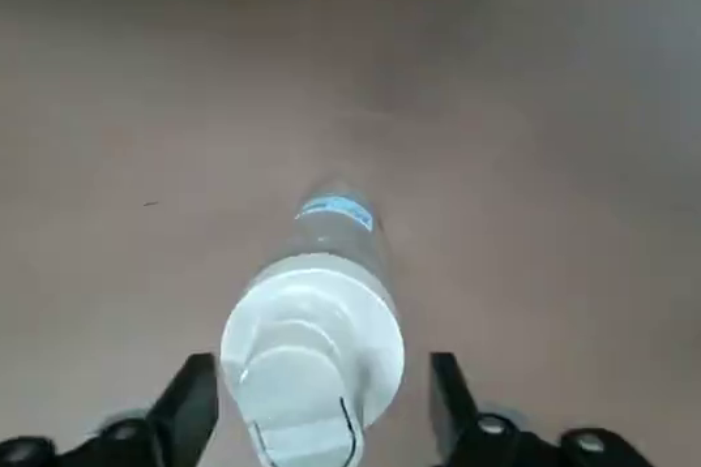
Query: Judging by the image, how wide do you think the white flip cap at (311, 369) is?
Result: 0.058 m
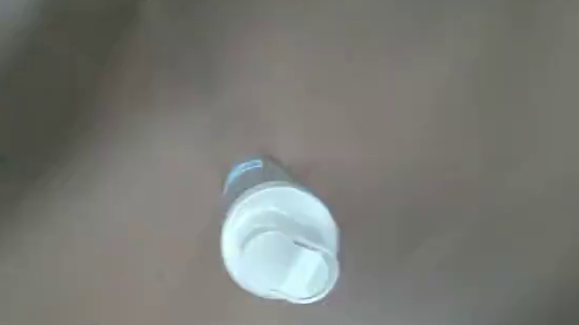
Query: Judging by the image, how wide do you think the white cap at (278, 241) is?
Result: 0.058 m
